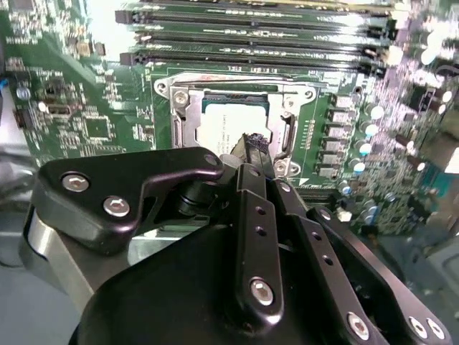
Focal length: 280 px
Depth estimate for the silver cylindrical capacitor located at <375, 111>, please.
18.2 cm

